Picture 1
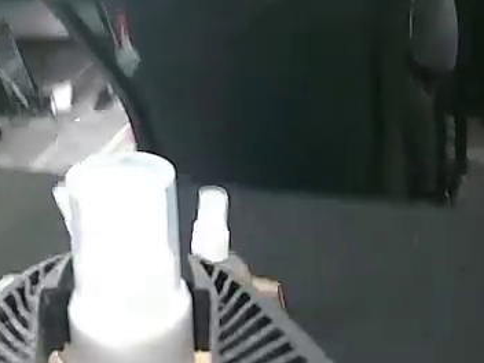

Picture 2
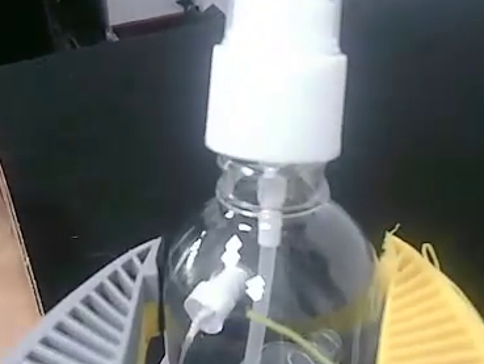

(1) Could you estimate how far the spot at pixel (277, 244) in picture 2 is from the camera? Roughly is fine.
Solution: 0.11 meters
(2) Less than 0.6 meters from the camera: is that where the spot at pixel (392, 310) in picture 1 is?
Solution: Yes
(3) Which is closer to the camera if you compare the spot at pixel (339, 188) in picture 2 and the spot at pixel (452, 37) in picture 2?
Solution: The spot at pixel (339, 188) in picture 2
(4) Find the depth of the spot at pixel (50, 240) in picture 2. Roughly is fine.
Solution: 0.38 meters
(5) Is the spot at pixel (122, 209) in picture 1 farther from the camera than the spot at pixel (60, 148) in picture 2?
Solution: No
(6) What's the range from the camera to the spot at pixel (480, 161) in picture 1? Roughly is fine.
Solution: 1.47 meters
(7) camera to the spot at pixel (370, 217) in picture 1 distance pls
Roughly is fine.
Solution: 0.51 meters
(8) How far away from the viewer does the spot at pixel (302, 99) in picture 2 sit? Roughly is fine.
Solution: 0.10 meters
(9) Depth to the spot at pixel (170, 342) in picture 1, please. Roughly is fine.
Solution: 0.12 meters
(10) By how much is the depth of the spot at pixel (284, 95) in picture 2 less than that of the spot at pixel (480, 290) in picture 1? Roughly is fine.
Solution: 0.34 meters
